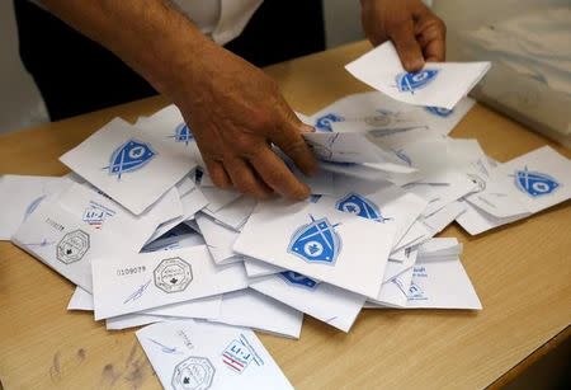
<question>Report the point-to-point distance between the spot at pixel [242, 139] and the folded ballot paper located at [319, 243]. No need to be exact.</question>
<answer>12cm</answer>
<question>Depth-wise, how much farther is the spot at pixel [344, 80] than the spot at pixel [242, 139]? No need to be exact.</question>
<answer>Looks like 28cm.</answer>
<question>distance camera the folded ballot paper located at [319, 243]
No need to be exact.</question>
<answer>Estimated at 71cm.</answer>
<question>What's the camera's distance to the spot at pixel [141, 238]? No need to be exact.</question>
<answer>Around 73cm.</answer>
<question>Tell me the distance between the spot at pixel [353, 224] and the spot at pixel [141, 238]. No need to be exact.</question>
<answer>About 20cm apart.</answer>
<question>please estimate depth for the spot at pixel [353, 224]
No need to be exact.</question>
<answer>Its depth is about 72cm.</answer>
